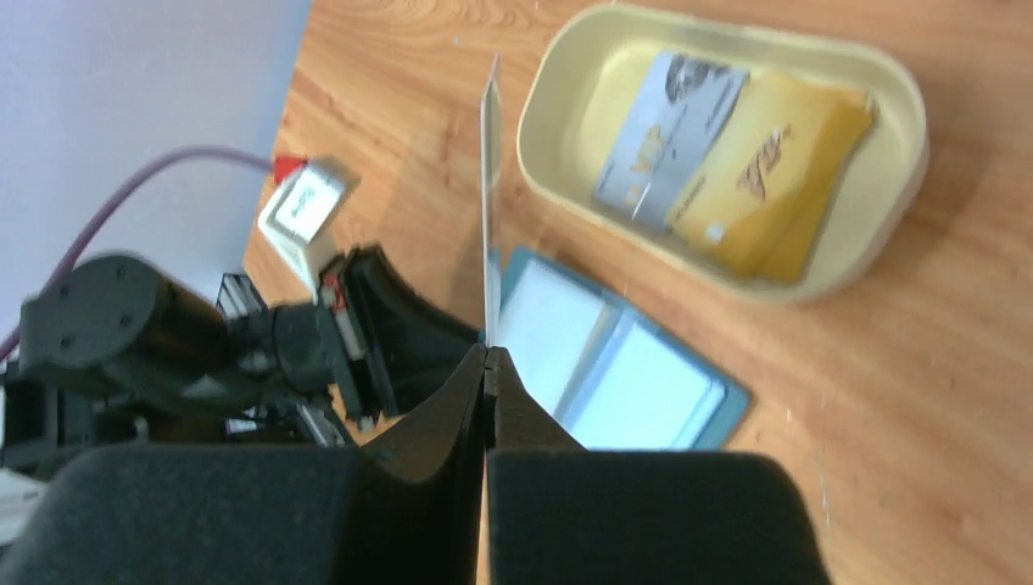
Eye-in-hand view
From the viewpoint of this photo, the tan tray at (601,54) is 12 in away.
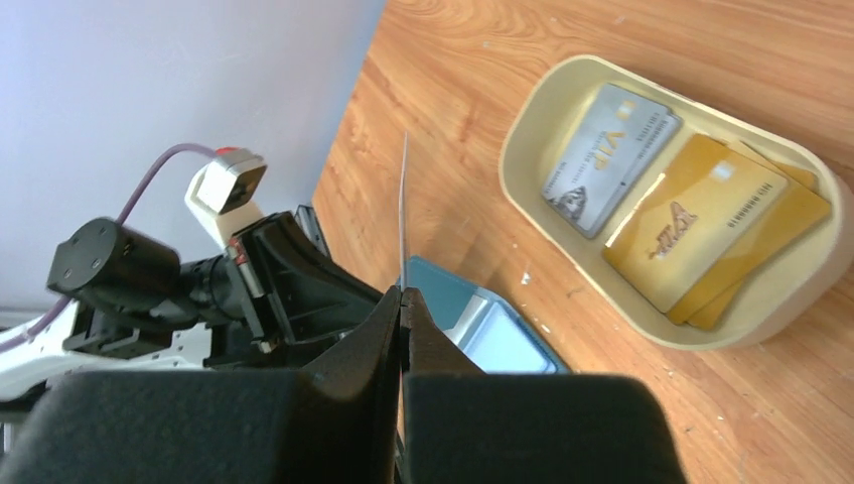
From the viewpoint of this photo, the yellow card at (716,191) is 9 in away.
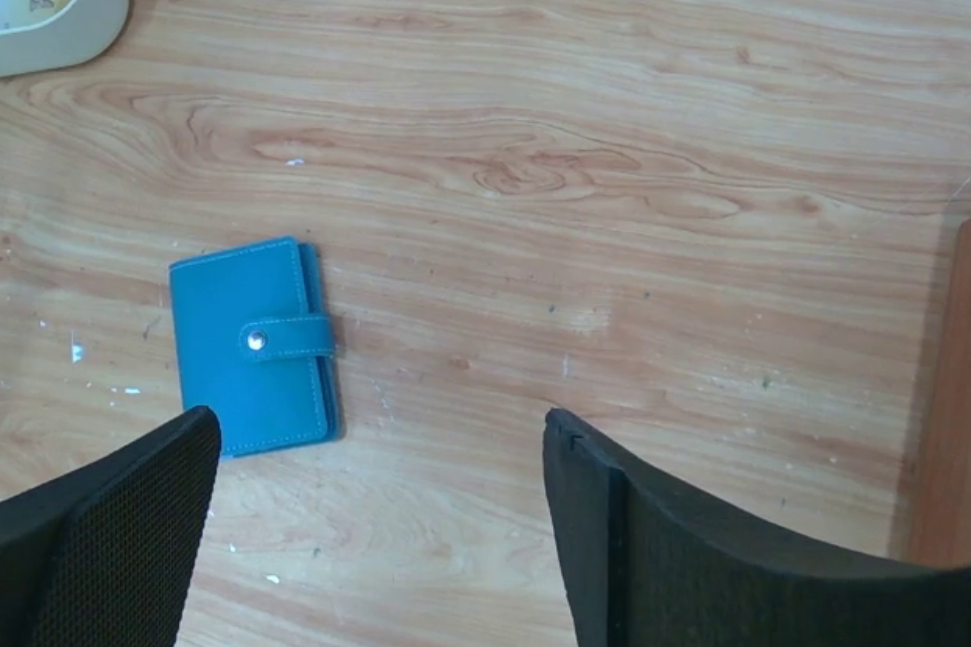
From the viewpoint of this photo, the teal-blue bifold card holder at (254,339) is 13 in away.
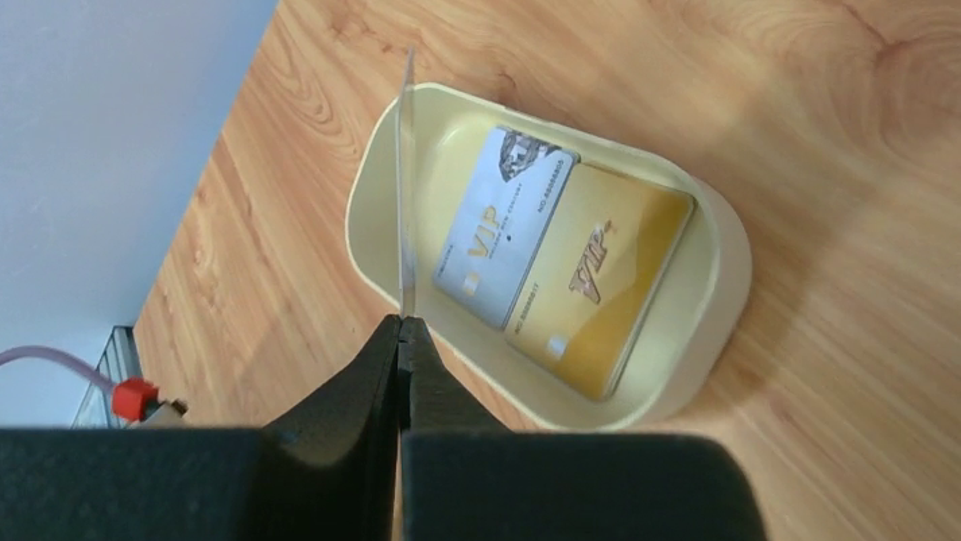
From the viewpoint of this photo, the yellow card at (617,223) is 9 in away.
